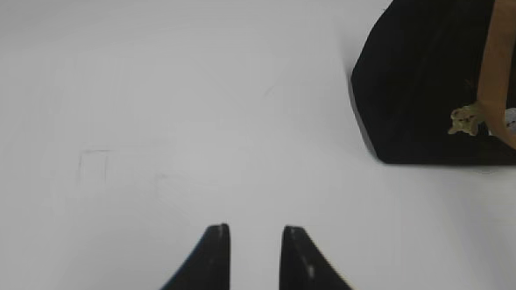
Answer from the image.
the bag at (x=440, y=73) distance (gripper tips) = 27.7 centimetres.
